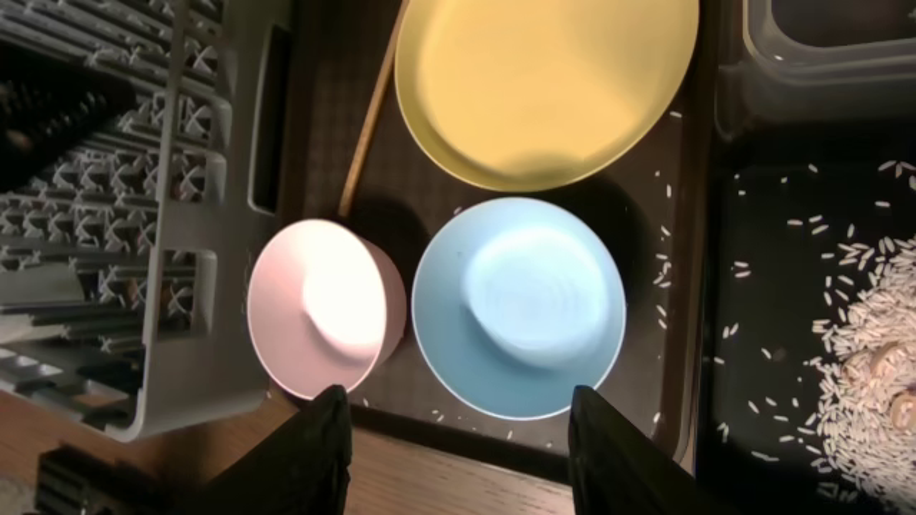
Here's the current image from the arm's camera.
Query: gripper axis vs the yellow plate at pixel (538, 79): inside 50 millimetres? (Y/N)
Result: N
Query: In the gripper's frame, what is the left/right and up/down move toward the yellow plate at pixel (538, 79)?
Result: right: 52 millimetres, then up: 51 millimetres
